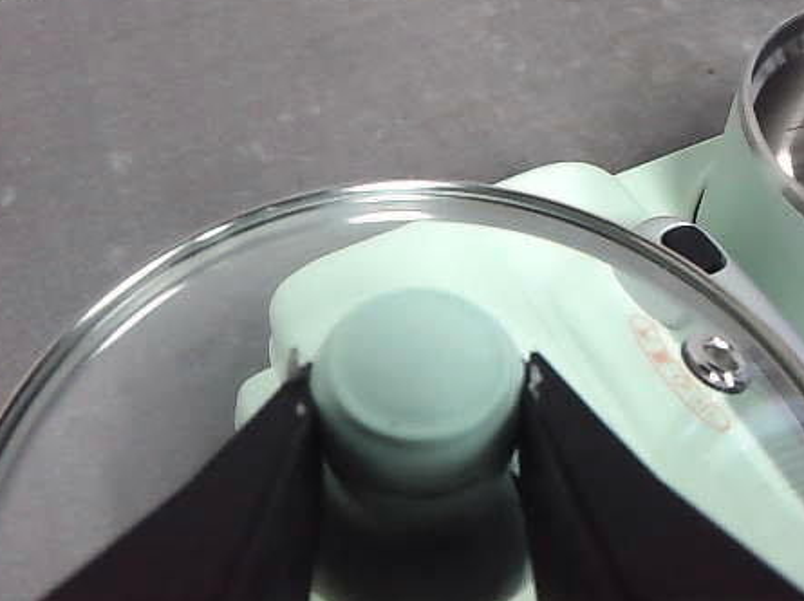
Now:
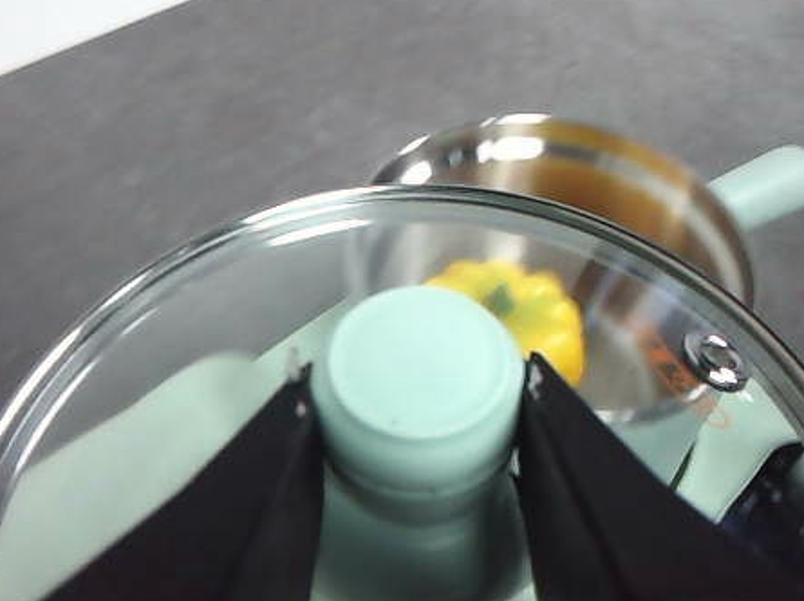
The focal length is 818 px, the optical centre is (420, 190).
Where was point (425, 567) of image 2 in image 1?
moved
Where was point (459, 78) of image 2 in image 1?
out of view
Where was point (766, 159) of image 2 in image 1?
out of view
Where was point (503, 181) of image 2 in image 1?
out of view
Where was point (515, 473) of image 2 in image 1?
on the gripper
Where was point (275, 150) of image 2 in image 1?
[621, 8]
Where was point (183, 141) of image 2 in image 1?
out of view
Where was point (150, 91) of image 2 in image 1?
out of view
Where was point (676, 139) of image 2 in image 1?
out of view
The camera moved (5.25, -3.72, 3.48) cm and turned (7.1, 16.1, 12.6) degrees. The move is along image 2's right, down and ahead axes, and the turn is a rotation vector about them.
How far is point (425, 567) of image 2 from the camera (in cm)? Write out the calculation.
In image 1: it moved, so can't triangulate
Estimated depth ≈ 10.3 cm
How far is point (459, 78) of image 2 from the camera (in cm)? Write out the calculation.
In image 1: out of view, so can't triangulate
Estimated depth ≈ 64.6 cm
